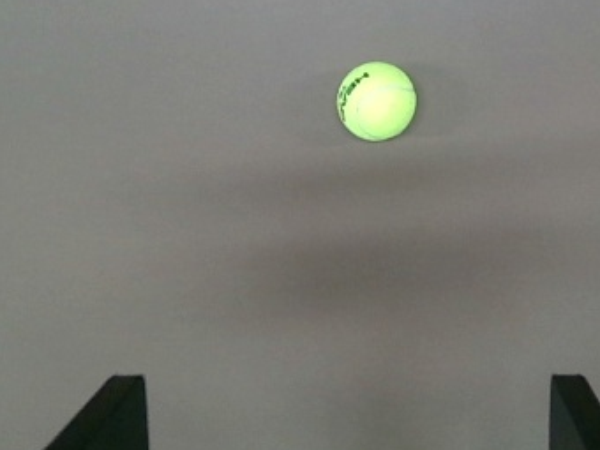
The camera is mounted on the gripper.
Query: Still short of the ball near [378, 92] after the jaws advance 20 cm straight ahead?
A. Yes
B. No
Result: A
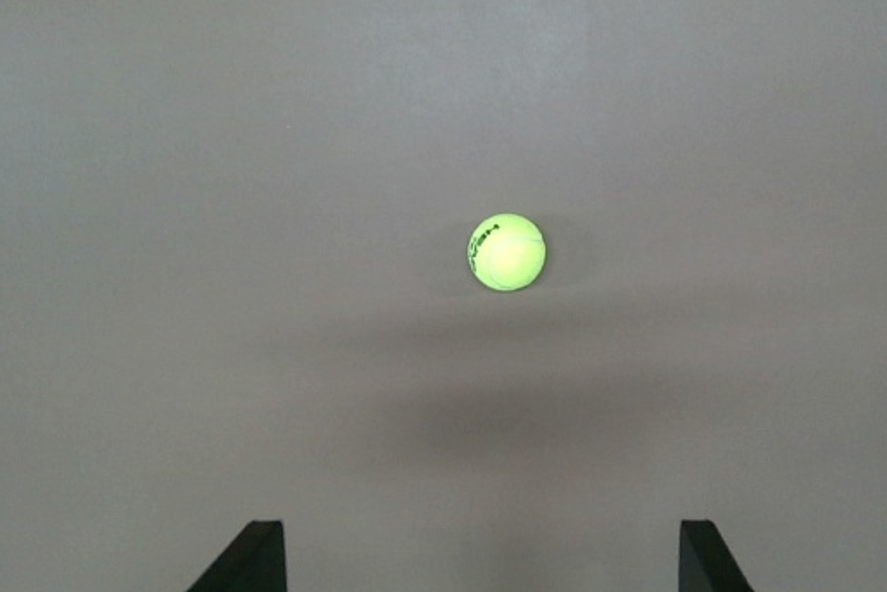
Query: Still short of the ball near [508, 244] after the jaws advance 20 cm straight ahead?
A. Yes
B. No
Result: A
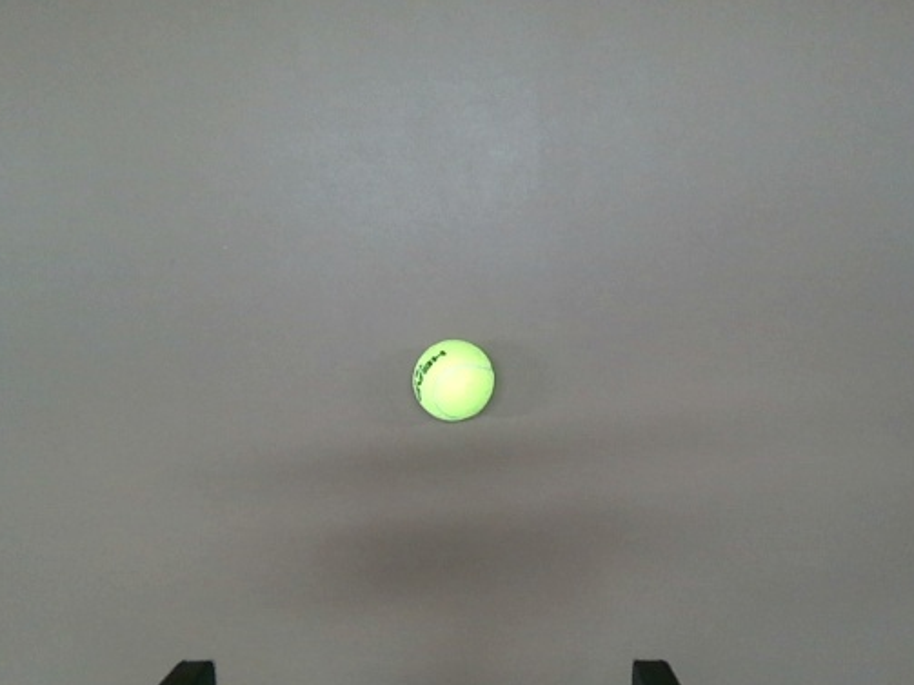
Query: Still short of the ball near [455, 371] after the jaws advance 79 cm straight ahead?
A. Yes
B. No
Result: B
